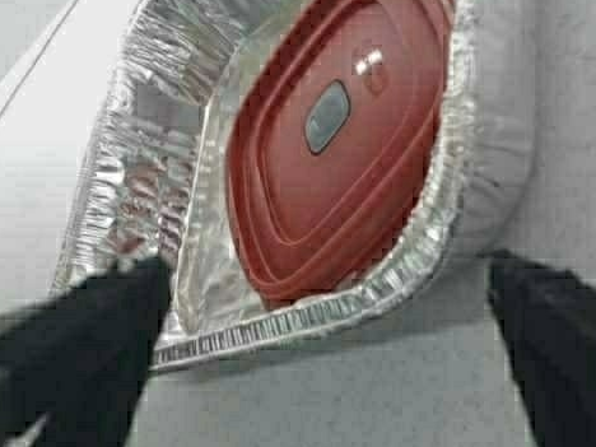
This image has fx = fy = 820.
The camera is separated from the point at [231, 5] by 52.1 cm.
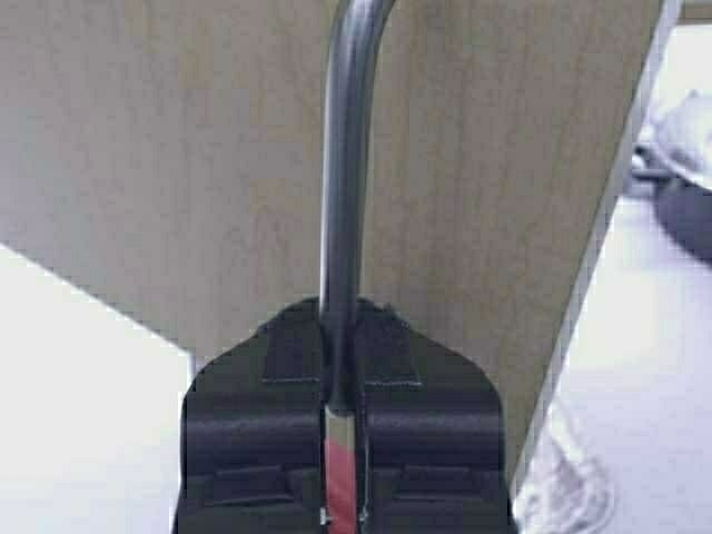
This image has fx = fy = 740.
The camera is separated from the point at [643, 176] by 80.1 cm.
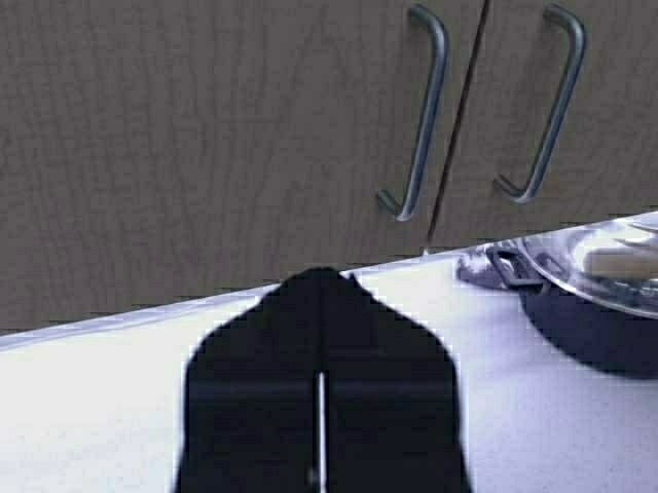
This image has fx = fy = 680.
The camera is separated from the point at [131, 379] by 74.4 cm.
